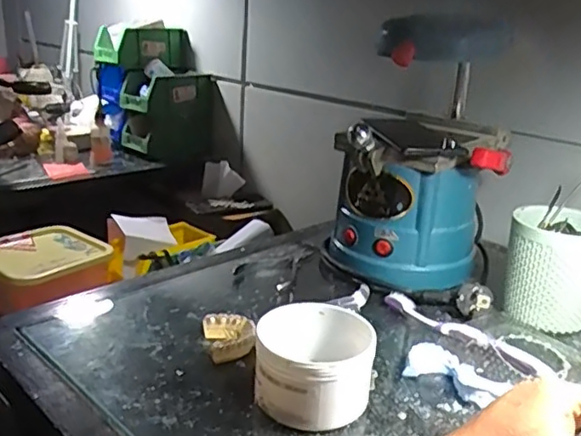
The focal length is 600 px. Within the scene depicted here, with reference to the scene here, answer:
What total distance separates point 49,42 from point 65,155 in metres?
0.837

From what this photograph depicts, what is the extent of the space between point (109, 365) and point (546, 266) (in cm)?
41.7

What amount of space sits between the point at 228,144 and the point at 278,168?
207 millimetres

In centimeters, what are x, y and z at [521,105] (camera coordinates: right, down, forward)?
(29.8, -14.5, 76.8)

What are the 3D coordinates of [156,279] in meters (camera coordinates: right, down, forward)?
(-0.153, 0.070, 0.679)

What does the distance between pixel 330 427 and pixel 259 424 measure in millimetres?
54

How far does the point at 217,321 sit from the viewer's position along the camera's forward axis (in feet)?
1.847

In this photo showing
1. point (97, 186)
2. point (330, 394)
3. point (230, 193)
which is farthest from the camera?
point (230, 193)

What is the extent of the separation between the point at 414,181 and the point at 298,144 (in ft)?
2.000

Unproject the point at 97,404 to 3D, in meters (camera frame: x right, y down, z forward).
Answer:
(-0.149, 0.144, 0.461)

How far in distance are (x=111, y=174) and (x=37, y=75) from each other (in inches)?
20.85

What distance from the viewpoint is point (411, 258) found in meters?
0.653

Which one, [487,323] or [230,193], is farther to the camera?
[230,193]

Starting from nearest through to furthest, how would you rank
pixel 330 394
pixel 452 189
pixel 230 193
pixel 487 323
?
pixel 330 394 < pixel 487 323 < pixel 452 189 < pixel 230 193

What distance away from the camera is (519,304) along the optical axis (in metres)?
0.606

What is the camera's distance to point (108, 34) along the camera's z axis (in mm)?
1202

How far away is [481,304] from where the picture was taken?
1.999 feet

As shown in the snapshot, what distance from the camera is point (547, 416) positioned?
0.325m

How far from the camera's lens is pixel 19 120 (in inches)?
45.30

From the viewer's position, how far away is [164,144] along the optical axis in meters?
1.272

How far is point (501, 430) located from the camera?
330mm

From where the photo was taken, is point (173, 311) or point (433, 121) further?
point (433, 121)
